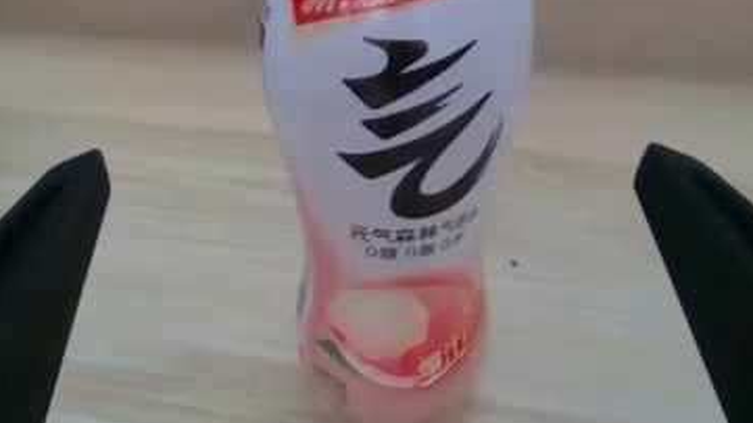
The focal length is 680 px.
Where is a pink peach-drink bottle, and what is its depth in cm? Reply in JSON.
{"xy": [397, 13], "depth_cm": 13.1}
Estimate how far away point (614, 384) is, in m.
0.25
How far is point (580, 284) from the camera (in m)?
0.29
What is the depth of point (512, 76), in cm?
14.8
